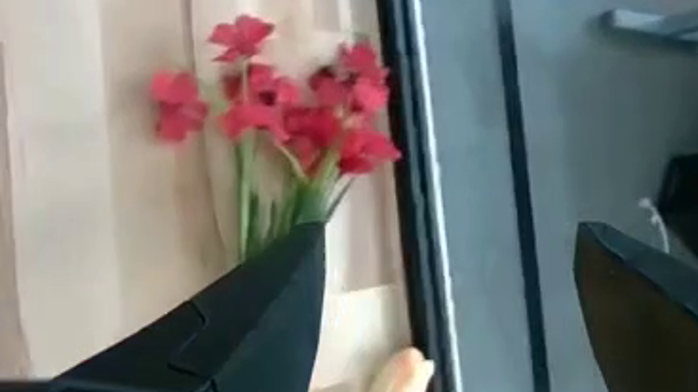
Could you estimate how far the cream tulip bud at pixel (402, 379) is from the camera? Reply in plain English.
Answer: The distance between the camera and the cream tulip bud at pixel (402, 379) comes out to 0.390 meters.
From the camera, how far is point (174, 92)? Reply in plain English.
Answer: The distance from the camera to point (174, 92) is 0.341 meters.
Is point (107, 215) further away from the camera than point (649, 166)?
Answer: no
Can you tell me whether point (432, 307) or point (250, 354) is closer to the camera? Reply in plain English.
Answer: Of point (432, 307) and point (250, 354), the camera is closer to point (250, 354).
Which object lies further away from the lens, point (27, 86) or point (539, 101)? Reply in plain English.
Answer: When point (27, 86) and point (539, 101) are compared by camera distance, the farther is point (539, 101).
